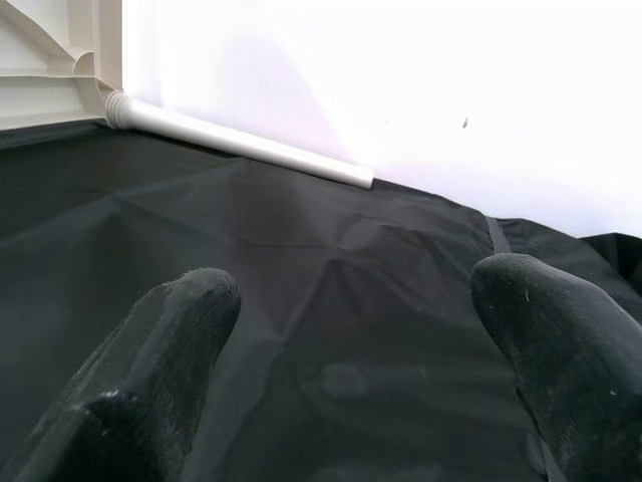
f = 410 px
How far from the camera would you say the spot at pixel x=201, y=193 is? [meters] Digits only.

0.380

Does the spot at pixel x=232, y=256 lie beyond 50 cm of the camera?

No.

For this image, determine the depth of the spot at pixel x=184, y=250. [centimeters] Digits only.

27.3

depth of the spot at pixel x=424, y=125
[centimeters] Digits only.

53.6

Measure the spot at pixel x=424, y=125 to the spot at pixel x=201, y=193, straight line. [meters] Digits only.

0.313

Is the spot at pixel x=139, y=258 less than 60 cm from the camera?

Yes.

